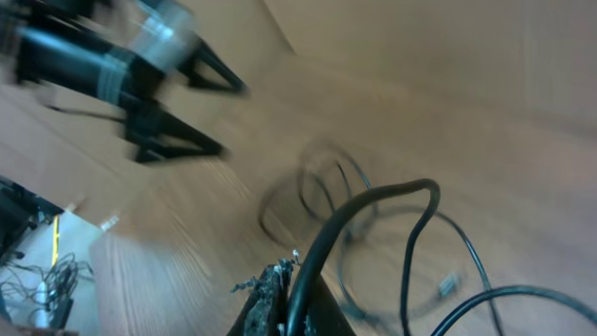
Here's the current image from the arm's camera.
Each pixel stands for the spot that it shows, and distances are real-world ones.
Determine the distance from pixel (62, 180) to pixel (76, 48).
69.9 centimetres.
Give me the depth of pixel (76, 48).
29.9 centimetres.
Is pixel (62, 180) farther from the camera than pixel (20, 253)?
No.
